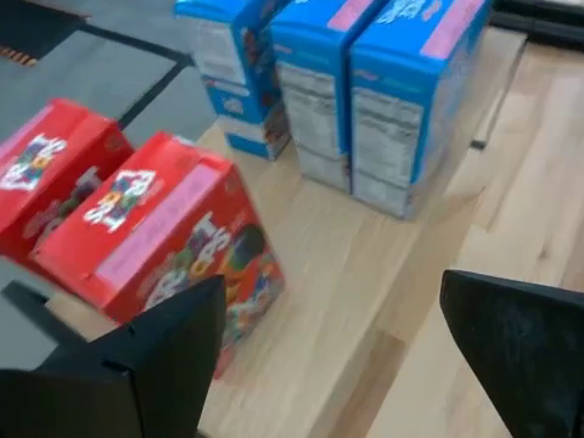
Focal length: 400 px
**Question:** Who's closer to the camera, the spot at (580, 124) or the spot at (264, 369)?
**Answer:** the spot at (264, 369)

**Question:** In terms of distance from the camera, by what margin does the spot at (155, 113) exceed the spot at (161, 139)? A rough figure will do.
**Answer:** 1.74 m

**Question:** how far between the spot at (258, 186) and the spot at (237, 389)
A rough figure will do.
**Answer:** 0.14 m

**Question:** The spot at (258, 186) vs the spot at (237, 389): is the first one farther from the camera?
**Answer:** yes

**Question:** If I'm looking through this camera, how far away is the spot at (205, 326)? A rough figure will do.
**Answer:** 0.09 m

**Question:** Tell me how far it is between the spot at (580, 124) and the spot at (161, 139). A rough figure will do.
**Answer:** 0.52 m

